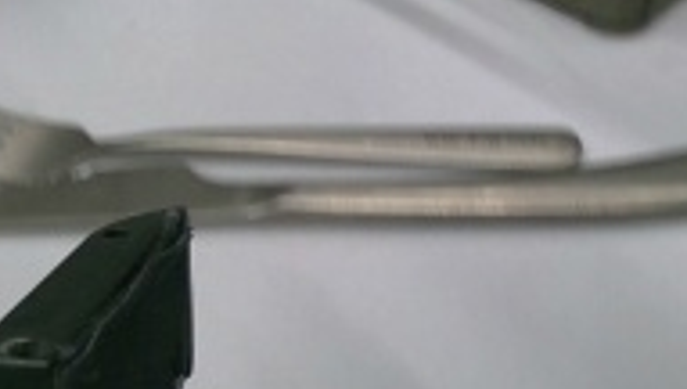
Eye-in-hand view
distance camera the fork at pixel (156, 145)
21.4 centimetres.

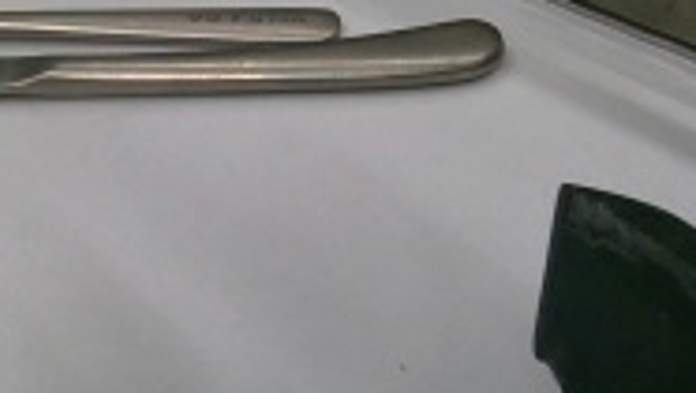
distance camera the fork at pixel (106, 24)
20.1 centimetres.

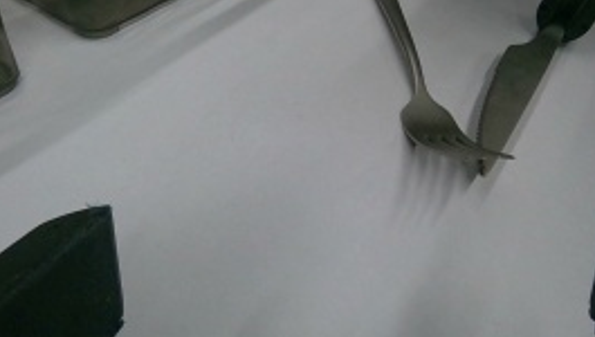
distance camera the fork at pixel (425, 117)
20.1 centimetres.

